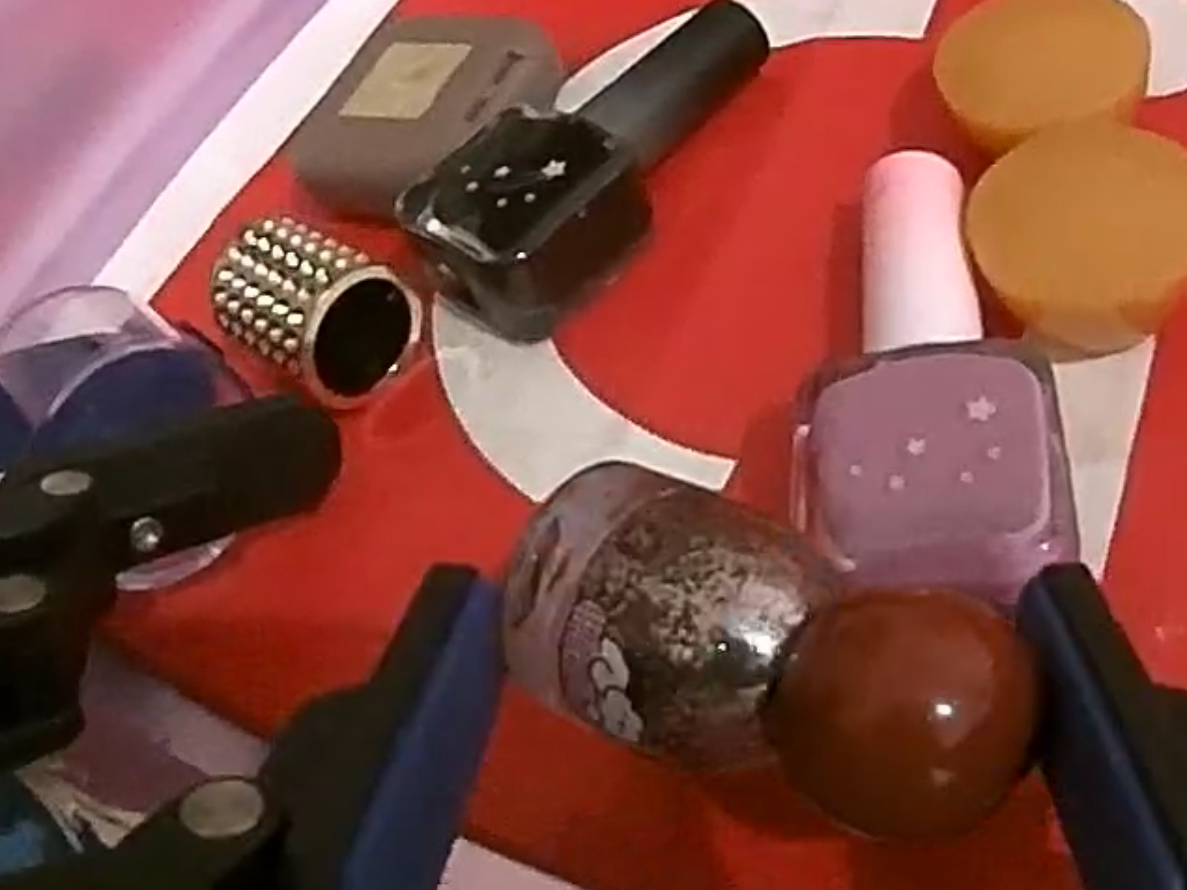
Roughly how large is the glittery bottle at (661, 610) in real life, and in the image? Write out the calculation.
True size ≈ 2.8 cm
Edge pixels: (612, 740), (706, 492)
Apparent size = √((706 − 612)² + (740 − 492)²) = 265 px
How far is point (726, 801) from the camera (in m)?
0.13
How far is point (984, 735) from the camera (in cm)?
9.7
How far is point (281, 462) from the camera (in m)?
0.15
